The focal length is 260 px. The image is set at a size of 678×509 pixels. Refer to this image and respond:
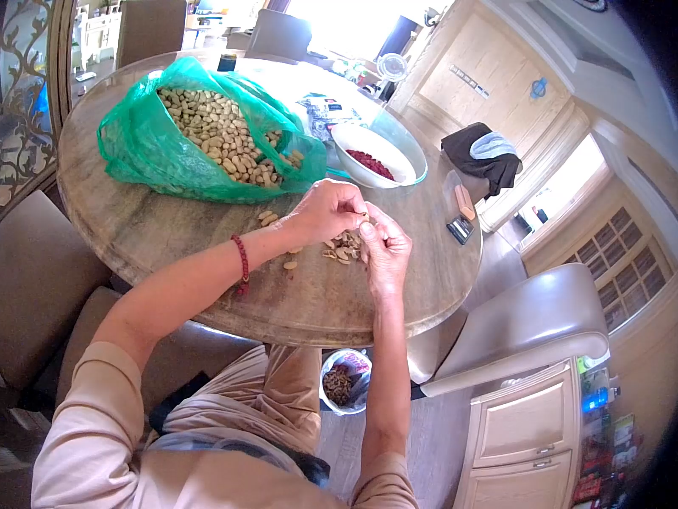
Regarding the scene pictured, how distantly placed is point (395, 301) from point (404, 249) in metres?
0.071

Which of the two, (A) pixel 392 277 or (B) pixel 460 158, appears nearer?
(A) pixel 392 277

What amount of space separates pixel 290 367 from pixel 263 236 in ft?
1.070

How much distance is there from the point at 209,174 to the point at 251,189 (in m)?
0.073

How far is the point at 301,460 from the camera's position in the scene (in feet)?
1.225

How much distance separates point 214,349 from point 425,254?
0.524 meters

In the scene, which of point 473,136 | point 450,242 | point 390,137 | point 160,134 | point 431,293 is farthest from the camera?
point 473,136

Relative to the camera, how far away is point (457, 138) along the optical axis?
4.304ft

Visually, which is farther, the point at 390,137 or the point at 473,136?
the point at 473,136

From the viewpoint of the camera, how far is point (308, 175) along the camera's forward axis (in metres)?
0.442

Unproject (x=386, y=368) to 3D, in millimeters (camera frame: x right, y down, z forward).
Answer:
(73, 163, 346)

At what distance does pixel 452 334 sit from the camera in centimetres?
89.6

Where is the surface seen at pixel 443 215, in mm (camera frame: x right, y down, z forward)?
(305, -111, 711)

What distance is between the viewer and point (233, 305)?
0.305 m

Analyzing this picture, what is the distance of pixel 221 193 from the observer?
34.2cm

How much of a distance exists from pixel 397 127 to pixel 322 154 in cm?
63.5

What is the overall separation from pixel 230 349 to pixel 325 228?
427 millimetres

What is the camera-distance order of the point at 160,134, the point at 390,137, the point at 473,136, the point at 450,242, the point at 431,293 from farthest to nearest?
the point at 473,136, the point at 390,137, the point at 450,242, the point at 431,293, the point at 160,134

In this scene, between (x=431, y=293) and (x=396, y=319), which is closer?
(x=396, y=319)

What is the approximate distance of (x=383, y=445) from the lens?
0.304 metres

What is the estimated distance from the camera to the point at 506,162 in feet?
3.440

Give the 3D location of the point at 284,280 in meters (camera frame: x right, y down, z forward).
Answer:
(-0.076, 0.036, 0.355)

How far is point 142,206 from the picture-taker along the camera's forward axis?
30.3 cm
